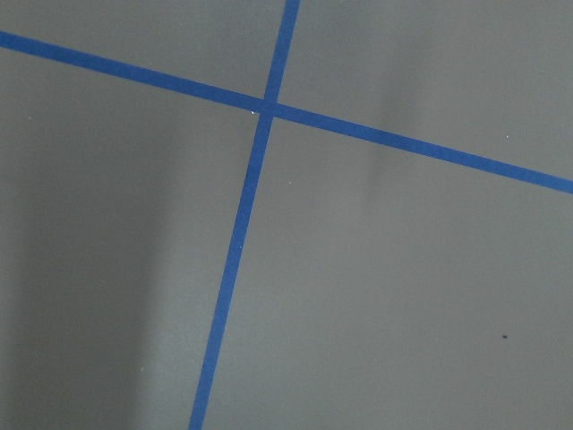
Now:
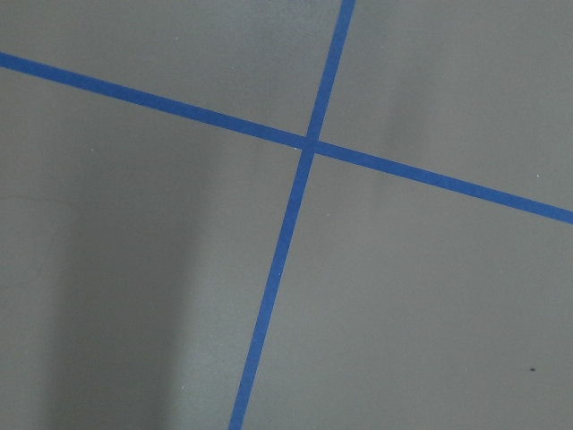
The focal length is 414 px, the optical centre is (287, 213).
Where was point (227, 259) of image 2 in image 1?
[184, 232]
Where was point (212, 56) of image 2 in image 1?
[158, 13]
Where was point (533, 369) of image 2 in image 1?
[505, 336]
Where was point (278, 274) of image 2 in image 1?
[239, 247]
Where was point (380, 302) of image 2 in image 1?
[348, 273]
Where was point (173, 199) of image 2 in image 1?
[122, 169]
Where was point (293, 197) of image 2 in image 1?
[252, 165]
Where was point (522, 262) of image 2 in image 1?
[493, 227]
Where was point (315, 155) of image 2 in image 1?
[274, 119]
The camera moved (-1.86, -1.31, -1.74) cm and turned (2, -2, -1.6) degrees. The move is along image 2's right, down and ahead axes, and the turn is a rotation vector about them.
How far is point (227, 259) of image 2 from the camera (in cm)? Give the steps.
Same point in image 1: (184, 232)
Lens distortion: small
Without the rotation = (184, 232) rotated by (-2, 2, 1.6) degrees = (198, 244)
Parallax in x = 198 - 227 = -29 px
Pixels from centre = 198 - 287 = -89 px
Depth = (focal length * move right - pixels from centre * move ahead) / parallax = (414 * (-1.86) - (-89) * (-1.74)) / (-29) = (-770.04 - 154.86) / (-29) = -924.9 / (-29) = 31.9 cm
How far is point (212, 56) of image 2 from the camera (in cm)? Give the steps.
Same point in image 1: (158, 13)
Lens distortion: small
Without the rotation = (158, 13) rotated by (-2, 2, 1.6) degrees = (181, 29)
Parallax in x = 181 - 212 = -31 px
Pixels from centre = 181 - 287 = -106 px
Depth = (focal length * move right - pixels from centre * move ahead) / parallax = (414 * (-1.86) - (-106) * (-1.74)) / (-31) = (-770.04 - 184.44) / (-31) = -954.48 / (-31) = 30.8 cm
